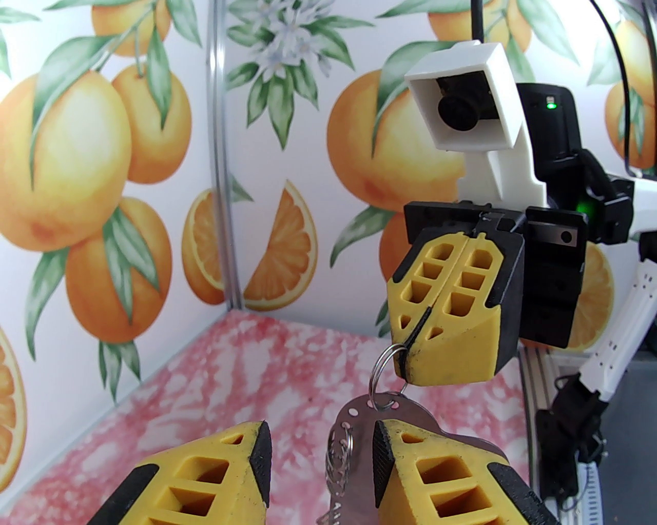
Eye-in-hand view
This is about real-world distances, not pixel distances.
point (136, 428) distance from point (144, 266) ... 12.2 inches
camera-to-point (323, 425) distance ... 20.3 inches
camera range gap point (144, 266) over point (136, 428) ... 5.4 inches
point (238, 93) camera distance ... 27.5 inches
front-most of point (198, 162), point (572, 51) ... point (572, 51)
